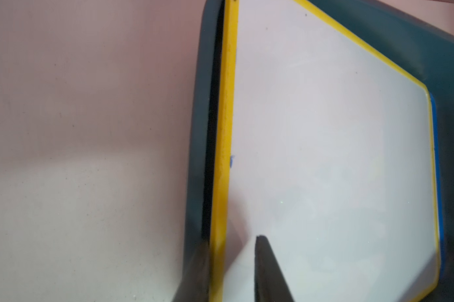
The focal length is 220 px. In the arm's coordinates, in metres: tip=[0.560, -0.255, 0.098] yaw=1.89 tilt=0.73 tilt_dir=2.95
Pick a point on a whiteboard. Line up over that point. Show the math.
Whiteboard: at (324, 176)
Where the gripper would land: (223, 254)
Gap right in the image ≈ 0.075 m
Gap up in the image ≈ 0.029 m
Image right, in the arm's axes = (cos(yaw), sin(yaw)) = (cos(1.89), sin(1.89)) = (-0.314, 0.949)
Image up, in the arm's axes = (-sin(yaw), cos(yaw)) = (-0.949, -0.314)
Move = gap right × image right + gap up × image up = 0.075 × (-0.314, 0.949) + 0.029 × (-0.949, -0.314) = (-0.051, 0.062) m
Goal = tip + move = (0.560, -0.255) + (-0.051, 0.062) = (0.509, -0.193) m
Length of the move = √((-0.051)² + 0.062²) = 0.080 m
Lined up before the move (within 0.02 m)? 0.080 ≥ 0.02, so no
